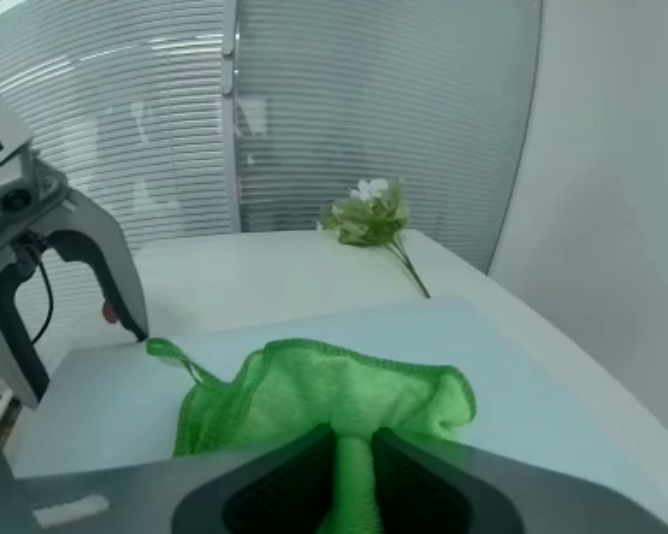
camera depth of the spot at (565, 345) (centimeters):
23.8
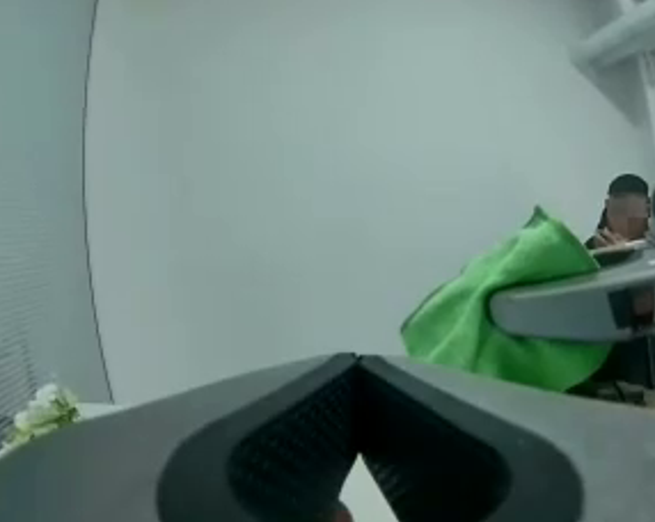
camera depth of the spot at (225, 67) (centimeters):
148.6
